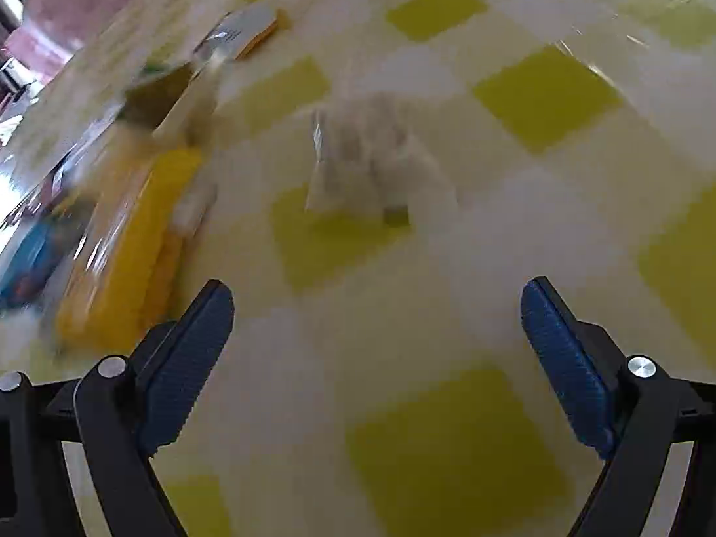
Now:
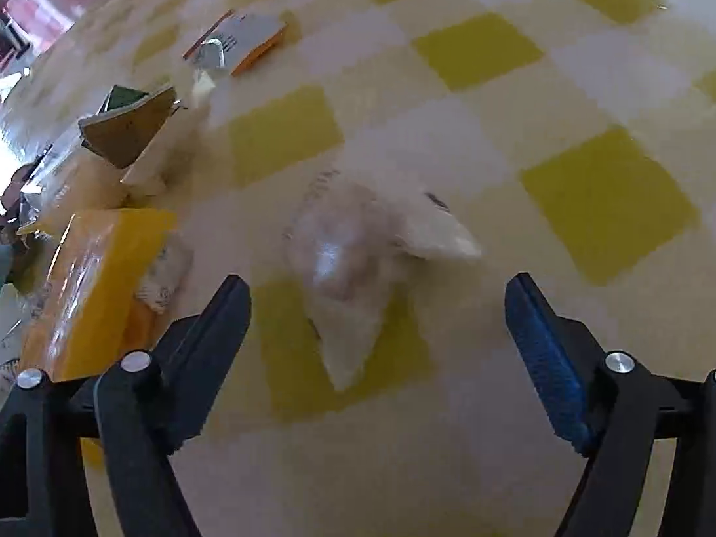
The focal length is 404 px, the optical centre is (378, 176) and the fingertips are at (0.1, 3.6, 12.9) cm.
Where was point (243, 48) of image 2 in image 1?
[244, 37]
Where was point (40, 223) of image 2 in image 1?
[78, 192]
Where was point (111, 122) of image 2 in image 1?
[147, 85]
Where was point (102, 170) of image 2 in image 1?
[135, 133]
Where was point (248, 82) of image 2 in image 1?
[250, 63]
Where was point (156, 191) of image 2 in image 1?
[180, 149]
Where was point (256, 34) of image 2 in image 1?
[255, 25]
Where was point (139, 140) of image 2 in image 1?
[169, 99]
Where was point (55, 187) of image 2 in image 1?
[91, 158]
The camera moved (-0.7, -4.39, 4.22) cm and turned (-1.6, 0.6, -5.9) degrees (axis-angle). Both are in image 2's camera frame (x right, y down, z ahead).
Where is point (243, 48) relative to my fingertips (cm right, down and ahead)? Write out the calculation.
In image 1: (244, 37)
Lens distortion: too large to triangulate
Depth: about 24.2 cm
Right of the camera: about -8.7 cm
Down from the camera: about -8.2 cm
Offset = (right, down, depth) - fingertips = (-8.7, -8.2, 24.2) - (0.1, 3.6, 12.9) = (-8.8, -11.8, 11.3) cm
If I closed now, would that point be between the fingertips? no
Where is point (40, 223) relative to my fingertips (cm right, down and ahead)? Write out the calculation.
In image 1: (78, 192)
Lens distortion: too large to triangulate
Depth: about 16.6 cm
Right of the camera: about -19.0 cm
Down from the camera: about 2.7 cm
Offset = (right, down, depth) - fingertips = (-19.0, 2.7, 16.6) - (0.1, 3.6, 12.9) = (-19.1, -0.9, 3.7) cm
If I closed now, would that point be between the fingertips? no
